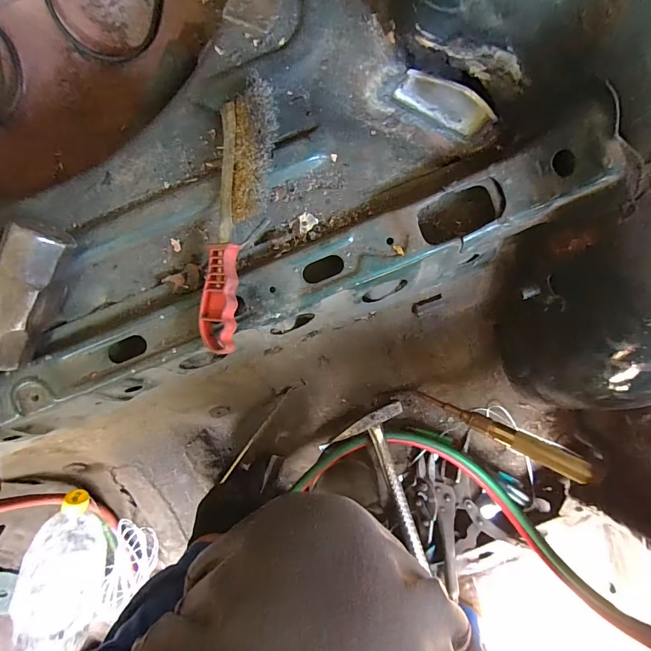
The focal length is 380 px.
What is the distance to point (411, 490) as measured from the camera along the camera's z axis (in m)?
0.61

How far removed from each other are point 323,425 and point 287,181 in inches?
15.21

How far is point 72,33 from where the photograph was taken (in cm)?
46.3

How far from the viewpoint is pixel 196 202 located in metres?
0.34

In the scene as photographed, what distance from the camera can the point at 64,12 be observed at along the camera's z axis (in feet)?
1.49

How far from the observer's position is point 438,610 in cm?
19.7

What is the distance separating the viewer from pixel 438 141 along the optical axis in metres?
0.34

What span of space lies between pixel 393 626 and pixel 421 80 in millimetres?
397

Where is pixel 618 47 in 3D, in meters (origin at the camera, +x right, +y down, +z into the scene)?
(0.170, -0.162, 0.221)

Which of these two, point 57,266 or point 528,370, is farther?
point 528,370

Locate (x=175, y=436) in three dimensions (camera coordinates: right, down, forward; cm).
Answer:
(-20.4, 15.1, 51.7)

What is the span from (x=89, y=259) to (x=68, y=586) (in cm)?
56.7

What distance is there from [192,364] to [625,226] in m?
0.40

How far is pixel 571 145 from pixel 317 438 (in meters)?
0.50

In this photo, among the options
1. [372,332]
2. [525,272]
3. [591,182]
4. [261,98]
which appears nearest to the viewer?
[591,182]

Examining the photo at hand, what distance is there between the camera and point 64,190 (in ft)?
1.14

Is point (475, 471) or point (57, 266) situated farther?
point (475, 471)

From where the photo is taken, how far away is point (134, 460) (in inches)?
20.47

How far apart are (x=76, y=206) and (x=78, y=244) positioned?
0.118 feet

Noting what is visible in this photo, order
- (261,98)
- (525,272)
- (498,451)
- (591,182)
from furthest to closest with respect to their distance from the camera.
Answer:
(498,451) → (525,272) → (261,98) → (591,182)

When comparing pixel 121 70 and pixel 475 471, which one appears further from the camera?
pixel 475 471

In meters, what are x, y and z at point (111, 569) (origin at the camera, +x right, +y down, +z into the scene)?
(-0.346, 0.393, 0.613)

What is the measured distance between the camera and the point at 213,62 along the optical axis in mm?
346
